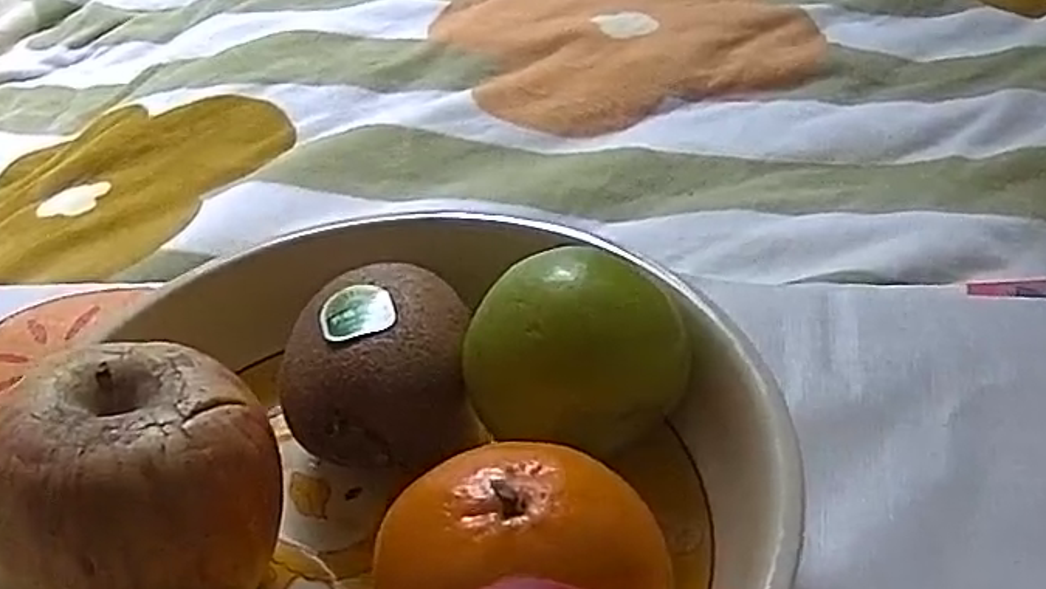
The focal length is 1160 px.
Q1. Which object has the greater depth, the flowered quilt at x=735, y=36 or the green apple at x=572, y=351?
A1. The flowered quilt

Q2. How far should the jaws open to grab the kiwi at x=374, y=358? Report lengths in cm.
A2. 4 cm

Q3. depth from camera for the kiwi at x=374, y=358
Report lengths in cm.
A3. 28 cm

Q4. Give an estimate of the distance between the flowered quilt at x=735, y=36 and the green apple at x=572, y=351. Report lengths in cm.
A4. 61 cm

